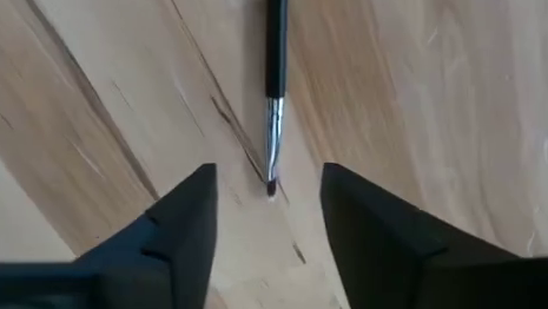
Q: Suppose you drive the end effector forward by 9.5 millimetres. Would you still come up short of the silver ferrule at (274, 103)?
[A] Yes
[B] No
A: [A]
Q: am I lined up on the silver ferrule to within 30 millimetres
[A] No
[B] Yes
A: [B]
